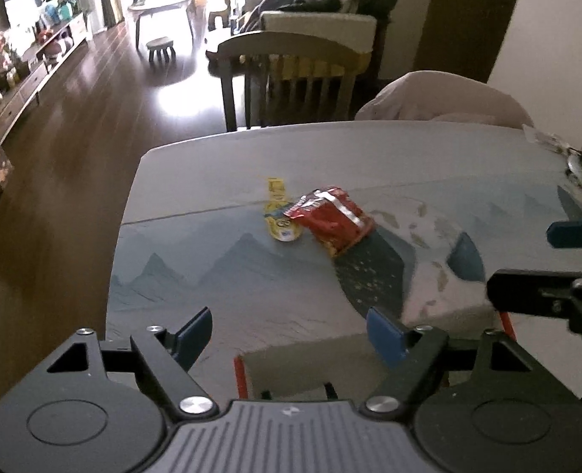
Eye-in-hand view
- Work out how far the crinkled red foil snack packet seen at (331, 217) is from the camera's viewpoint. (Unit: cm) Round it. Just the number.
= 43
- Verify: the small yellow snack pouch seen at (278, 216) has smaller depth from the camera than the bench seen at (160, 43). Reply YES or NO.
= YES.
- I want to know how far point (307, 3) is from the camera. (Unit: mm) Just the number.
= 1547
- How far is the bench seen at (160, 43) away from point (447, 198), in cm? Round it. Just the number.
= 275
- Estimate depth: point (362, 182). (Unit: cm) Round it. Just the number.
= 51
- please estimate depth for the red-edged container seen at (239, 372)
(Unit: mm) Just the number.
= 238
